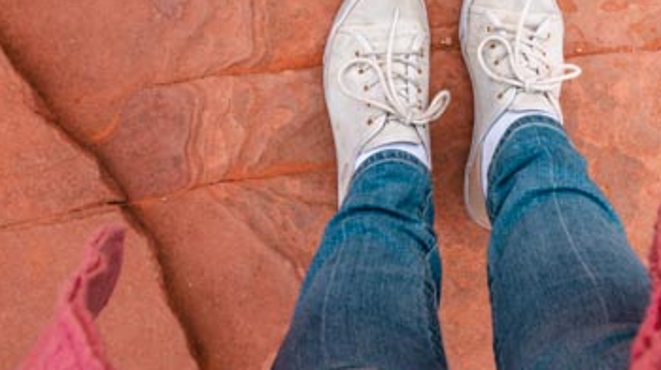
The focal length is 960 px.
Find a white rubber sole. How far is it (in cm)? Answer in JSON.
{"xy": [480, 123], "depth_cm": 91.7}
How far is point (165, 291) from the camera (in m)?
0.89
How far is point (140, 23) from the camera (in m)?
0.89
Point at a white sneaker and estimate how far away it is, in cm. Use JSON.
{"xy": [508, 59], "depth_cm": 88.6}
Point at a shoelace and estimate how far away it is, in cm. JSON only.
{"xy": [393, 80], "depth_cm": 87.9}
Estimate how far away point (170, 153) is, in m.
0.90
